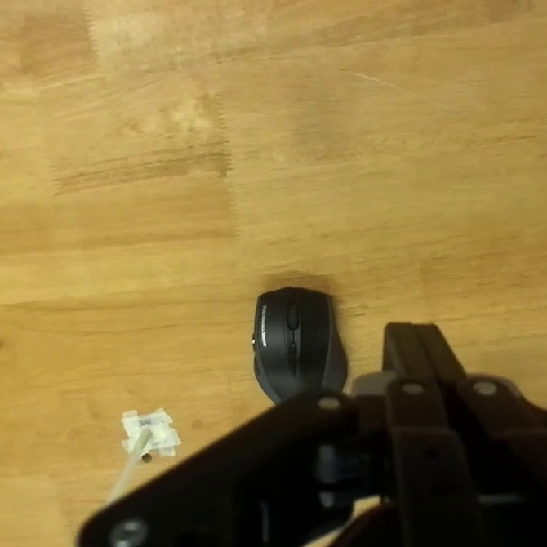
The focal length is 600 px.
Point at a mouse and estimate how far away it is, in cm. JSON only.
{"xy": [295, 340], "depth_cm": 43.1}
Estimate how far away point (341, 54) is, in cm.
41.0
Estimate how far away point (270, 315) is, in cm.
43.6
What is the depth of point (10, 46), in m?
0.426
